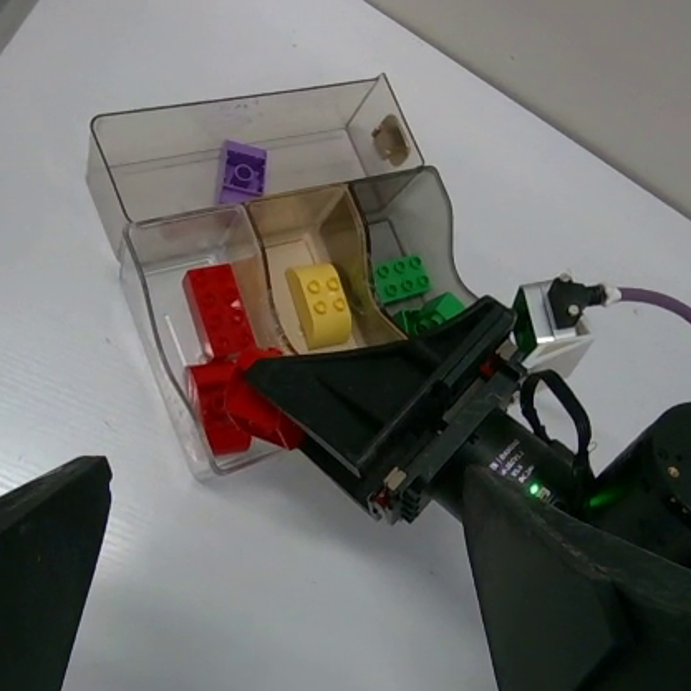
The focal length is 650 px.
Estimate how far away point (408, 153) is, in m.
0.491
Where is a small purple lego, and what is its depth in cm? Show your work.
Pixel: (244, 164)
Edge pixels: (221, 171), (264, 175)
Span in the image = sqrt((264 - 221)^2 + (175 - 171)^2) = 43 px
Actual span: about 3.2 cm
Distance = focal length * actual span / span in the image = 650 * 3.2 / 43 = 48.4 cm
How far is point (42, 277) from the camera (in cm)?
42.0
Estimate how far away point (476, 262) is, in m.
0.558
